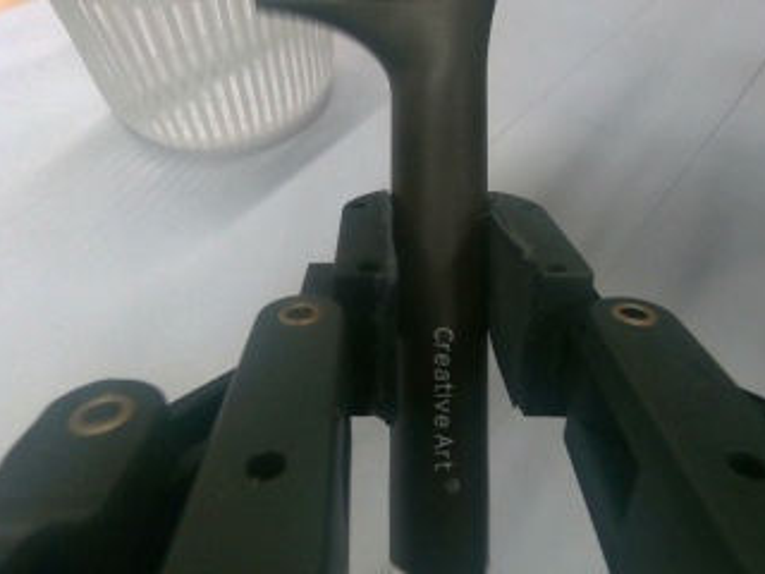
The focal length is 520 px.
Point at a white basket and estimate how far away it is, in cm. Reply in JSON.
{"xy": [209, 68], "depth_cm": 22.5}
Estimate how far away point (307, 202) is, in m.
0.256
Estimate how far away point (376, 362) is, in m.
0.084
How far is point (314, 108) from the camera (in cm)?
28.9
